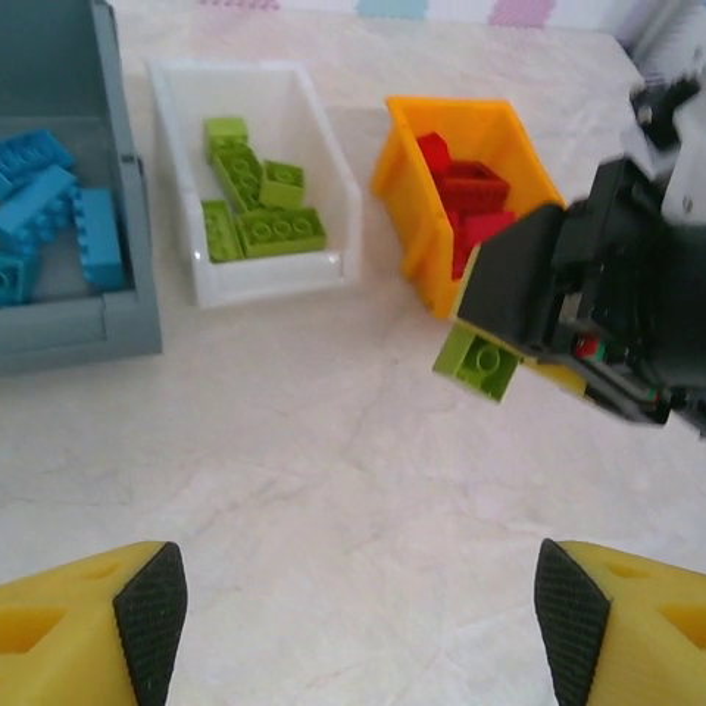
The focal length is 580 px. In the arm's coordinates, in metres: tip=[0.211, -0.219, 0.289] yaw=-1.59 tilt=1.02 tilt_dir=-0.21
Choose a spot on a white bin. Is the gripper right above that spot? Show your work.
White bin: at (280, 277)
Where the gripper would land: (213, 662)
Offset right in the image ≈ 0.013 m
Offset up in the image ≈ 0.235 m
Image right, in the arm's axes = (cos(yaw), sin(yaw)) = (cos(-1.59), sin(-1.59)) = (-0.019, -1.000)
Image up, in the arm's axes = (-sin(yaw), cos(yaw)) = (1.000, -0.019)
Move = offset right × image right + offset up × image up = 0.013 × (-0.019, -1.000) + 0.235 × (1.000, -0.019) = (0.235, -0.017) m
New position = tip + move = (0.211, -0.219) + (0.235, -0.017) = (0.446, -0.236) m
Length of the move = √(0.235² + (-0.017)²) = 0.236 m
Lined up (within 0.02 m)? 0.236 ≥ 0.02, so no
